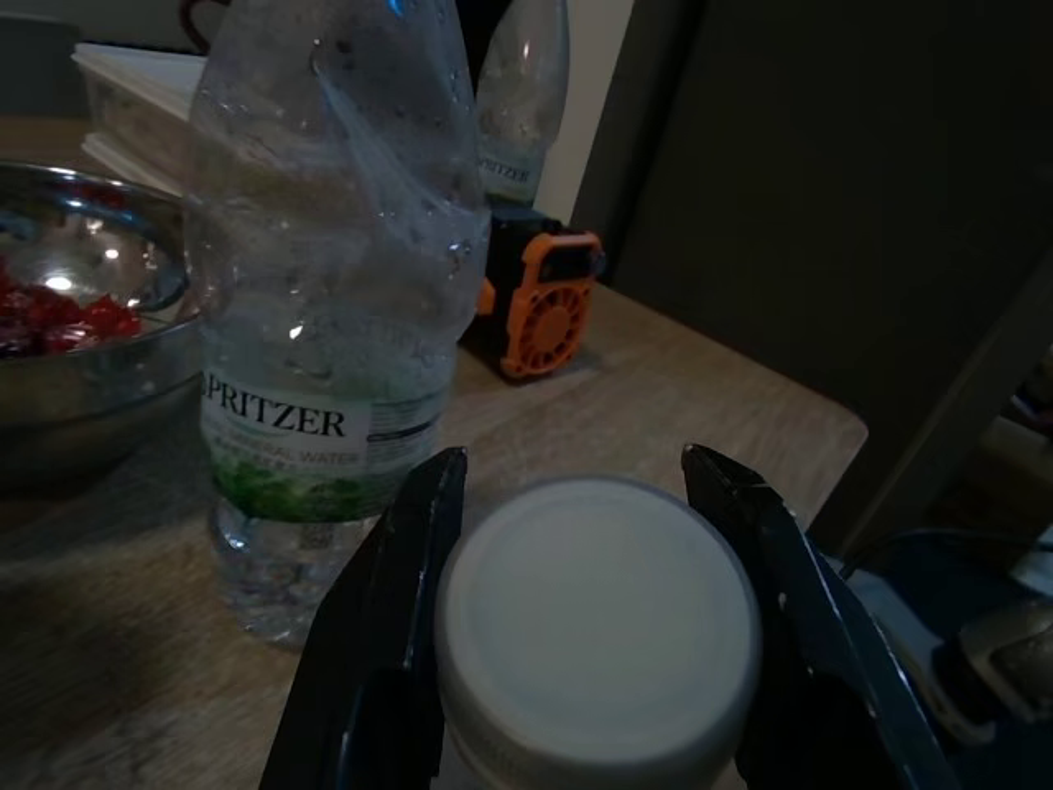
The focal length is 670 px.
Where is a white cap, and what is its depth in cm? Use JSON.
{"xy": [598, 629], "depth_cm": 6.9}
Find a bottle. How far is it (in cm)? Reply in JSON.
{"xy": [338, 218], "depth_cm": 13.6}
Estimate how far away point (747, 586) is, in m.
0.07
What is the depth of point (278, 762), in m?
0.06
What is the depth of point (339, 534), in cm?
17.9
